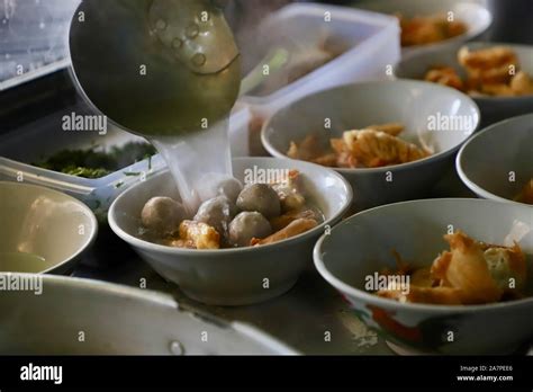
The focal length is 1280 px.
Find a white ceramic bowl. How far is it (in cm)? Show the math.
Pixel: (242, 261)
Endpoints: (138, 252), (343, 214)
Apparent size = √((343 − 138)² + (252 − 214)²) = 208 px
Real size ≈ 14.8 cm
Depth = focal length × real size ÷ apparent size = 1280 × 14.8 ÷ 208 = 91.1 cm
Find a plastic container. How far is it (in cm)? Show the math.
Pixel: (309, 34)
Endpoints: (244, 65), (398, 33)
Apparent size = √((398 − 244)² + (65 − 33)²) = 157 px
Real size ≈ 15.2 cm
Depth = focal length × real size ÷ apparent size = 1280 × 15.2 ÷ 157 = 123.9 cm
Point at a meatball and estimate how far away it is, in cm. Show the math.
Pixel: (219, 187)
Endpoints: (200, 187), (242, 188)
Apparent size = √((242 − 200)² + (188 − 187)²) = 42 px
Real size ≈ 3.2 cm
Depth = focal length × real size ÷ apparent size = 1280 × 3.2 ÷ 42 = 97.5 cm
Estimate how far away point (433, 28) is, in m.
1.314
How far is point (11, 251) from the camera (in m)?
0.987
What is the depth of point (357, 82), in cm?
115.7
